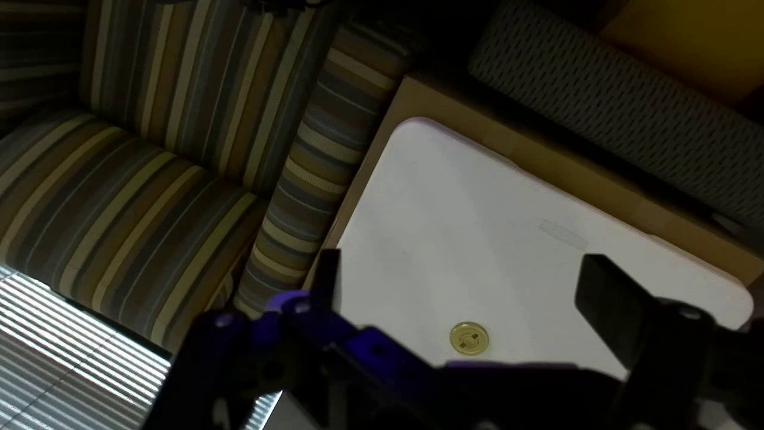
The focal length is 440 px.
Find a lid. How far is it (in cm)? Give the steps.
Pixel: (470, 338)
Opposite edges: (449, 338), (489, 338)
Size in the image = 489 - 449 = 40 px
Actual size ≈ 6.8 cm
Depth = focal length * actual size / size in the image = 440 * 6.8 / 40 = 74.8 cm
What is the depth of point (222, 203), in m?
0.950
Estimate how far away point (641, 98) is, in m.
0.642
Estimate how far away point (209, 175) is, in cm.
100.1
